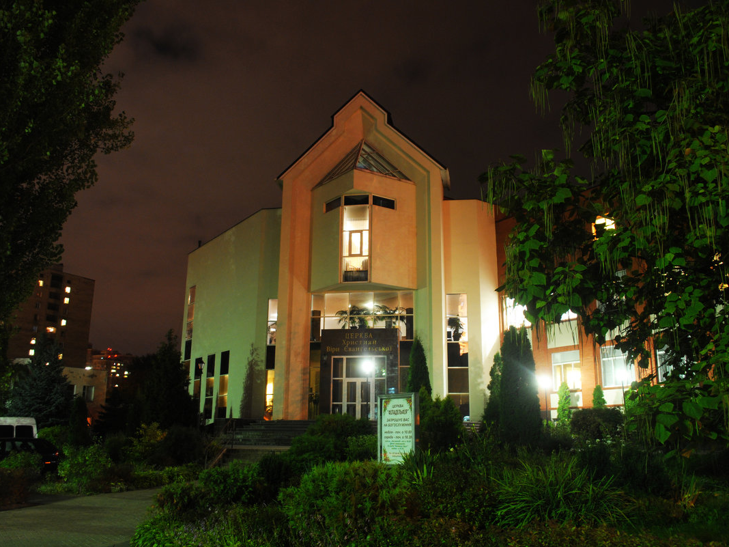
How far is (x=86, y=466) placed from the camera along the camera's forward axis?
1646 centimetres

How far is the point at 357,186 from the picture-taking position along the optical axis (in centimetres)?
2881

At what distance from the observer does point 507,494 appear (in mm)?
7953

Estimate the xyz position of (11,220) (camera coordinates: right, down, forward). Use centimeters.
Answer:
(-782, -116, 1276)

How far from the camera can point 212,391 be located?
34192mm

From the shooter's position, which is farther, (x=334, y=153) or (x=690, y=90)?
(x=334, y=153)

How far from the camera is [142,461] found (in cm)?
2080

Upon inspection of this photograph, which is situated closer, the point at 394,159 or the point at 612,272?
the point at 612,272

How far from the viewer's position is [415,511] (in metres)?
7.49

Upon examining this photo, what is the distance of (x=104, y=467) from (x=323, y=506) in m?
11.8

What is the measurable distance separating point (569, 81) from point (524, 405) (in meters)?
16.2

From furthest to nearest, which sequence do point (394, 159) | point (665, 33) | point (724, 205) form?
point (394, 159) > point (665, 33) > point (724, 205)

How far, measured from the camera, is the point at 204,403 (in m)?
34.7

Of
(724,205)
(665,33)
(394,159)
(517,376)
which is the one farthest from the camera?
(394,159)

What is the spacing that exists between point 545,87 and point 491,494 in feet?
17.4

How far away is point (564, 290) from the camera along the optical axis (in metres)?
6.08

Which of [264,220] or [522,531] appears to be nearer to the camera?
[522,531]

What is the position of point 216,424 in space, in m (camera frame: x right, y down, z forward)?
(-7.85, 8.01, 30.77)

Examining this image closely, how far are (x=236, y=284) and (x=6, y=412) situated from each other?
47.5ft

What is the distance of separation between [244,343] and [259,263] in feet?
15.0

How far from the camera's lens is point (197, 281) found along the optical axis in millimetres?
38539

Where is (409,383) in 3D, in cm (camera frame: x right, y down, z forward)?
(199, 491, 2600)

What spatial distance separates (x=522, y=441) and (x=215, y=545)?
14.9m
